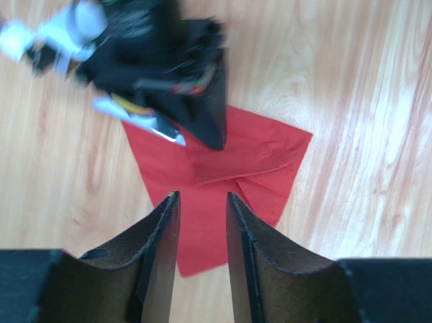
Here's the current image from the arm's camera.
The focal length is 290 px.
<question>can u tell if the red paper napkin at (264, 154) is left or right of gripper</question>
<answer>right</answer>
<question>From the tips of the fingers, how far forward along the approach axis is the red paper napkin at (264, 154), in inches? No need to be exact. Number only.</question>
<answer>4</answer>
